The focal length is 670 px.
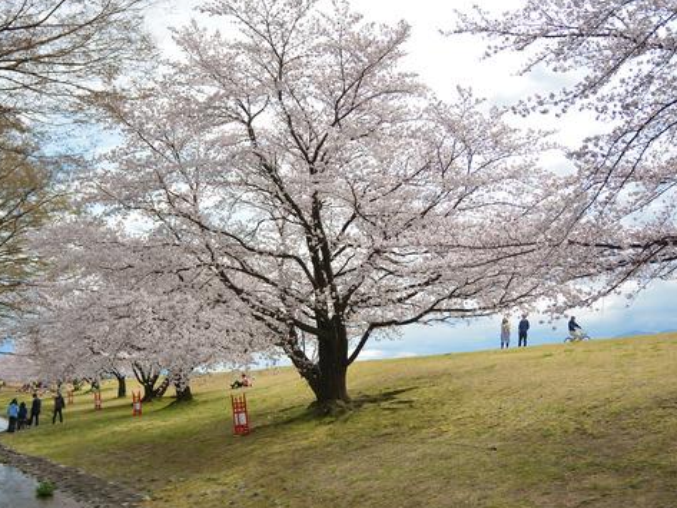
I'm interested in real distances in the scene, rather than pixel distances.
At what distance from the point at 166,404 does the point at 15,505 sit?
19.2m

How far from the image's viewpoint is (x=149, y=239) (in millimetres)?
16621

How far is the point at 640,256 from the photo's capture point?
358 inches

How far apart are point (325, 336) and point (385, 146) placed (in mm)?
5110

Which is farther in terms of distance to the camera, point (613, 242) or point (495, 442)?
point (495, 442)

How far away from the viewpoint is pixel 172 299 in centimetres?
1715

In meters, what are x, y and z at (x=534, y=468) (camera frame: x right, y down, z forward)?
(2.90, 3.17, 9.84)

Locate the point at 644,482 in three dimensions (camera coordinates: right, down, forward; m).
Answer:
(3.91, 2.92, 8.51)

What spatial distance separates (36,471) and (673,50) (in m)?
17.5

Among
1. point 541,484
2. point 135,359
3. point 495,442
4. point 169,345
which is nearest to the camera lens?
point 541,484

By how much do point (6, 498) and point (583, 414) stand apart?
11807mm

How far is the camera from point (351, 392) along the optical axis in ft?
67.7

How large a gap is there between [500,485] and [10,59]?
9.56 m

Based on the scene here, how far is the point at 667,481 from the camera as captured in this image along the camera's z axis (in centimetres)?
843

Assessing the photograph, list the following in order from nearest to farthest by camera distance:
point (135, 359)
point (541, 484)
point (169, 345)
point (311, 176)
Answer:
1. point (541, 484)
2. point (311, 176)
3. point (169, 345)
4. point (135, 359)

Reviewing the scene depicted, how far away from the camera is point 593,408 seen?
1242 centimetres

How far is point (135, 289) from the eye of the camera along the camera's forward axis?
17373mm

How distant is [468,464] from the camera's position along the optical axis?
1070 centimetres

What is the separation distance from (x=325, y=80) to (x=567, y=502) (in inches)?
448

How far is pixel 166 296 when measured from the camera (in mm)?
17029

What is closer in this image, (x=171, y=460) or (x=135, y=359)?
(x=171, y=460)

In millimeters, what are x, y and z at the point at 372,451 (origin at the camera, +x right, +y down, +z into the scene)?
(670, 3855, 13001)

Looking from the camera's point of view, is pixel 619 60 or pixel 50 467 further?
pixel 50 467
